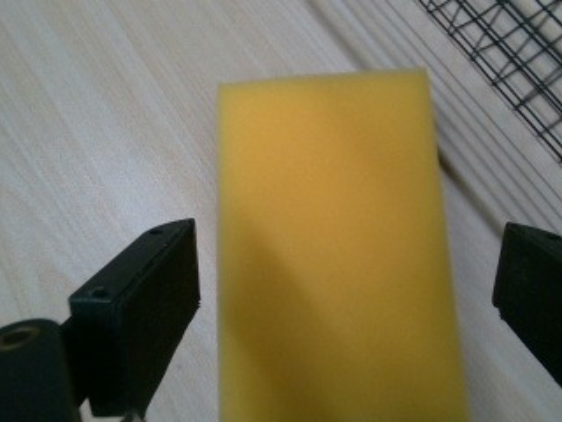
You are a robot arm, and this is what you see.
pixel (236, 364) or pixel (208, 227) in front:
Pixel (236, 364)
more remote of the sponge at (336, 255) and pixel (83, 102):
Pixel (83, 102)
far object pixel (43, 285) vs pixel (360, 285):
Pixel (43, 285)
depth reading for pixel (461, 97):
146 mm
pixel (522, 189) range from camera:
137 mm
